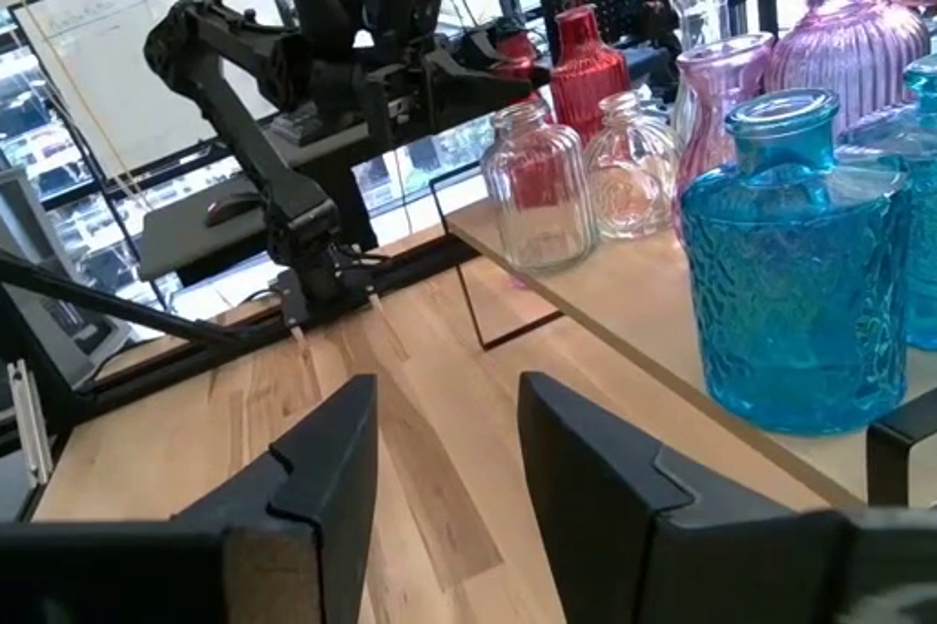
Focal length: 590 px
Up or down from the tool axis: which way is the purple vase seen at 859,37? Shift up.
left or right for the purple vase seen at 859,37 Easy: right.
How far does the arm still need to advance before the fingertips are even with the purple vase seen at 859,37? Approximately 18.3 centimetres.
